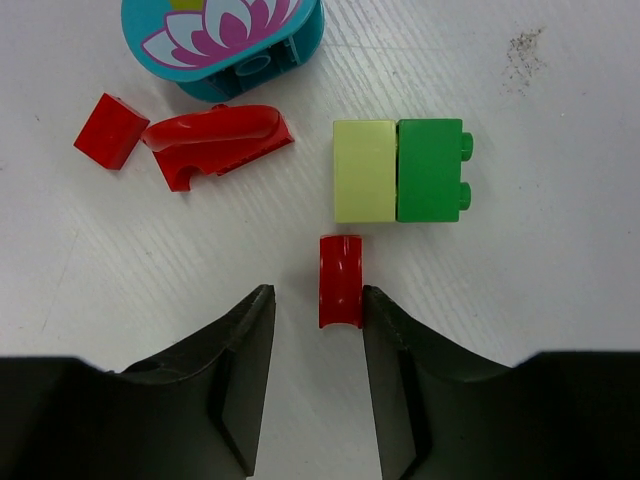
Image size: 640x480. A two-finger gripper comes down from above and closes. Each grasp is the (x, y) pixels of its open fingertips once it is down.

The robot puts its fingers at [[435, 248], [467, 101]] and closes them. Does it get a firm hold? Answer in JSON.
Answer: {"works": true}

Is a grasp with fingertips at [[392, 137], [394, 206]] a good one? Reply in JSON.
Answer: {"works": false, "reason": "too_narrow"}

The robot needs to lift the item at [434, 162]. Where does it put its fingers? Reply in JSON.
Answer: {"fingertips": [[391, 244], [395, 96]]}

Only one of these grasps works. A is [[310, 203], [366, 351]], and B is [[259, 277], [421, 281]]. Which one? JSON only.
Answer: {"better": "B", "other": "blocked"}

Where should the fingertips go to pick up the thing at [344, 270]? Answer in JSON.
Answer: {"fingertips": [[291, 277], [388, 278]]}

